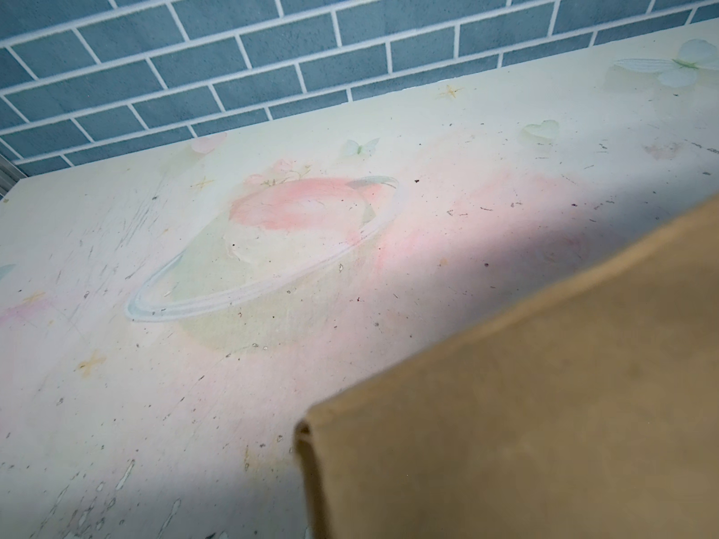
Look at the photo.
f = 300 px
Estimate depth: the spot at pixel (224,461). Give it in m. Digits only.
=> 0.186
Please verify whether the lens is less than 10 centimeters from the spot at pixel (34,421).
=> Nope.
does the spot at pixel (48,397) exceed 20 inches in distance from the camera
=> Nope.
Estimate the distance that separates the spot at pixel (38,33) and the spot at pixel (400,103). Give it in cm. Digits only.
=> 45.0
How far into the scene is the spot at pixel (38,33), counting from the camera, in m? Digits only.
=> 0.417
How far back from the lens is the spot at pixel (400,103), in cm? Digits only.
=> 41.5
